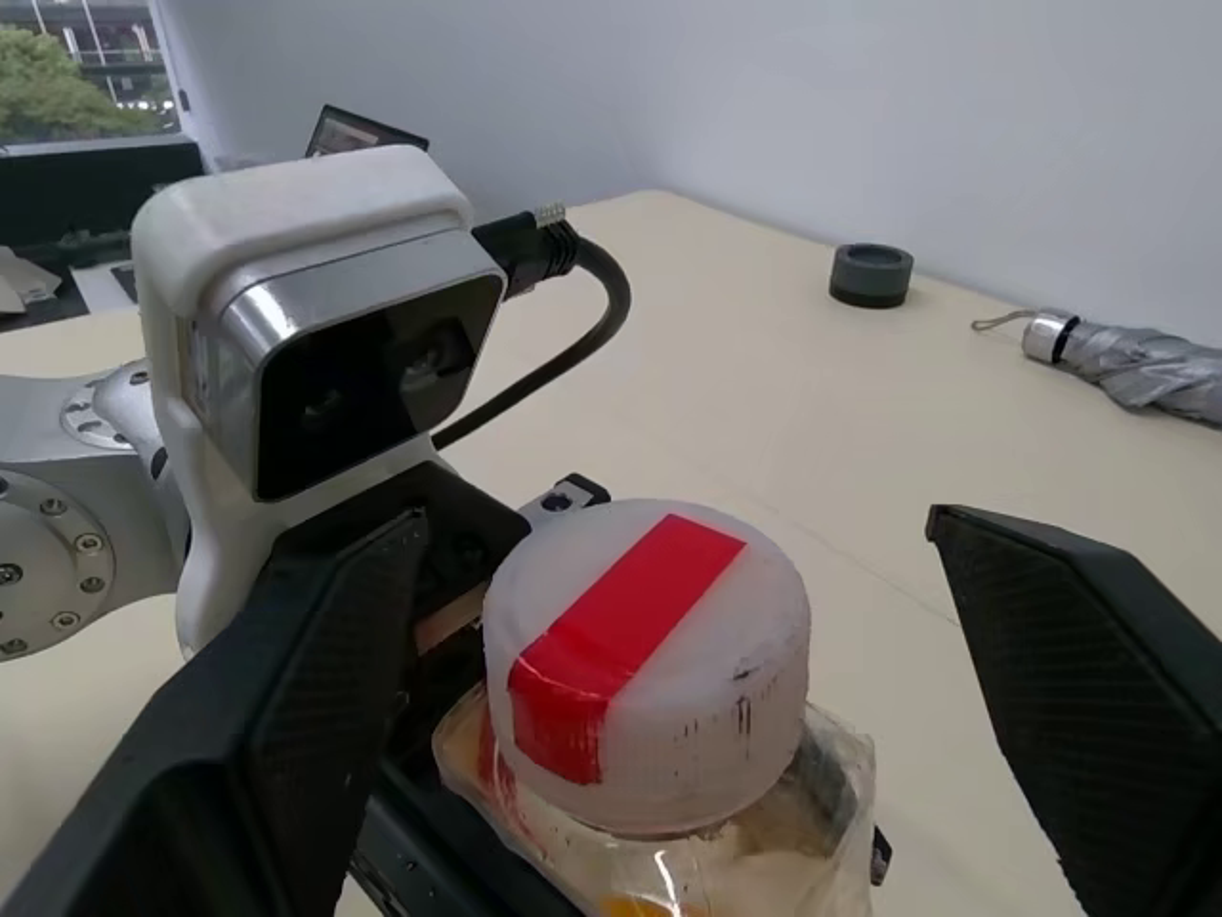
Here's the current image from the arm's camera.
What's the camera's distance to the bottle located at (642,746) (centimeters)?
8.0 centimeters.

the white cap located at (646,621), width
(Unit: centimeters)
3.8 centimeters.

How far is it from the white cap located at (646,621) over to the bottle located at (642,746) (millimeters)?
14 millimeters.

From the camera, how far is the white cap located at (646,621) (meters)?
0.089 meters.

